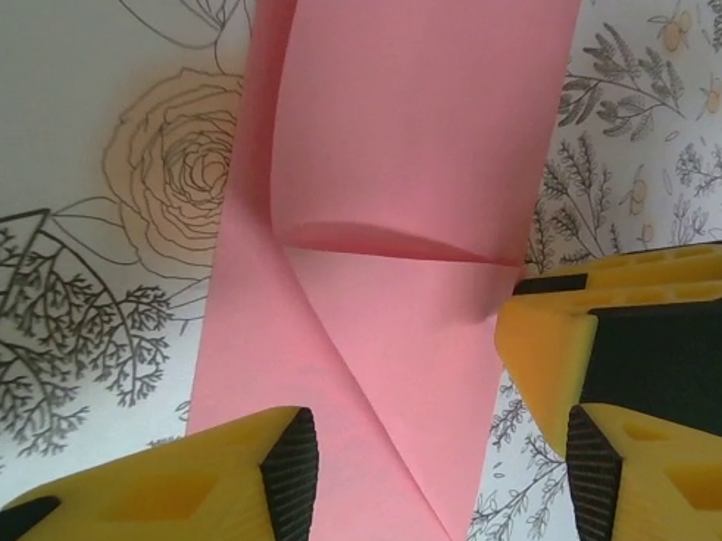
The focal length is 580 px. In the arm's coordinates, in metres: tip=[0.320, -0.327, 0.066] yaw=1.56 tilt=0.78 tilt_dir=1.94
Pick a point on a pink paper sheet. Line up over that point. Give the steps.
Pink paper sheet: pixel (415, 78)
Where the gripper would land: (292, 343)
Error right in the image ≈ 0.036 m
Error up in the image ≈ 0.059 m
Image right, in the arm's axes = (cos(yaw), sin(yaw)) = (cos(1.56), sin(1.56)) = (0.011, 1.000)
Image up, in the arm's axes = (-sin(yaw), cos(yaw)) = (-1.000, 0.011)
Move = error right × image right + error up × image up = 0.036 × (0.011, 1.000) + 0.059 × (-1.000, 0.011) = (-0.059, 0.037) m
New position = tip + move = (0.320, -0.327) + (-0.059, 0.037) = (0.261, -0.290) m
Distance to move = √((-0.059)² + 0.037²) = 0.070 m
Lined up already (within 0.02 m)? 0.070 ≥ 0.02, so no
